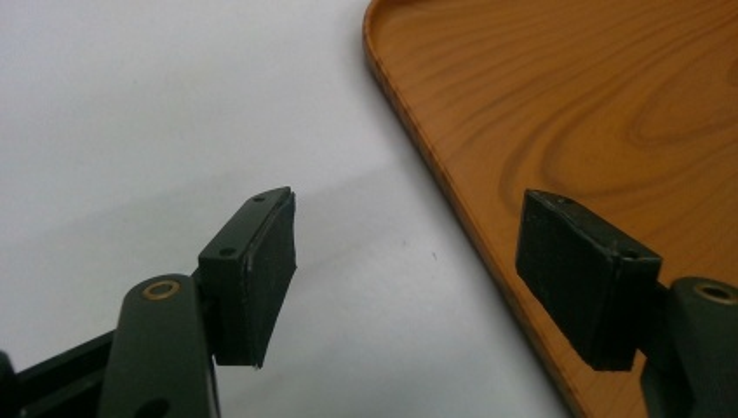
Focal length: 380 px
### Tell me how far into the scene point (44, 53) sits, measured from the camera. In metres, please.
0.149 m

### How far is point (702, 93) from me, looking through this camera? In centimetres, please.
23.3 cm

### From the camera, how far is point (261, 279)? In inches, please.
3.1 in

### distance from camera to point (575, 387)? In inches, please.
5.8 in

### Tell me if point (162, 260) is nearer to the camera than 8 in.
yes

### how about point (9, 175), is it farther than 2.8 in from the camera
yes

